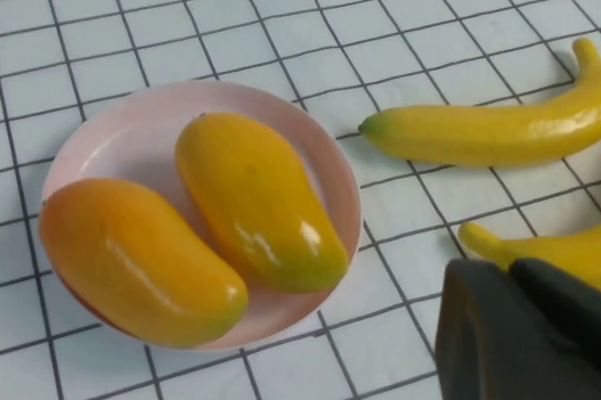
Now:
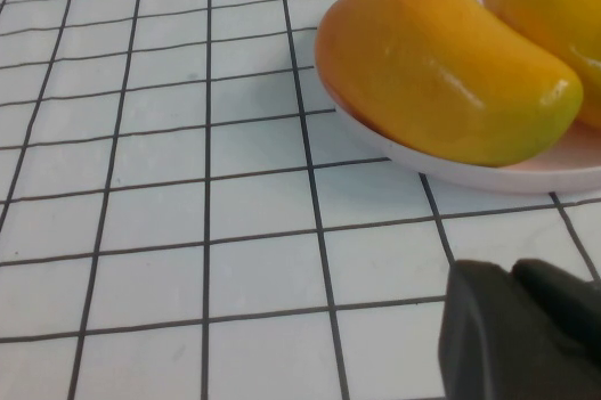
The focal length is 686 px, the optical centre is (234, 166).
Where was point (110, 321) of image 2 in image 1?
out of view
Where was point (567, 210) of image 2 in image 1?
[249, 358]
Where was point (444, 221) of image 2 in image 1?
[161, 384]
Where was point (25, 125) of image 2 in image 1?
out of view
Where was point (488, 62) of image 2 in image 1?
[178, 279]
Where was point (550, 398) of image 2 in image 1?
on the gripper
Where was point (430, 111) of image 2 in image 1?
[139, 315]
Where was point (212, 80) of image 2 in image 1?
out of view
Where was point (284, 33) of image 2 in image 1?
[11, 170]
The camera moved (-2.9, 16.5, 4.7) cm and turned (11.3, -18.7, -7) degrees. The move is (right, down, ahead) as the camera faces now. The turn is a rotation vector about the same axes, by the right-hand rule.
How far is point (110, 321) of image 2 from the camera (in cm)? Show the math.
Same point in image 1: out of view, so can't triangulate
Depth by eye ≈ 27.9 cm
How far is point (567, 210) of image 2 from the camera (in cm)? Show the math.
Same point in image 1: (249, 358)
Lens distortion: small
Without the rotation = (249, 358) rotated by (-11.3, 18.7, 7) degrees = (457, 548)
Disparity in y = 548 - 210 = 338 px
Pixels from centre = 548 - 166 = 382 px
Depth = (focal length · move down - pixels from centre · move ahead) / disparity = (686 · 16.5 - 382 · 4.7) / 338 = (11319 - 1795.4) / 338 = 9523.6 / 338 = 28.2 cm
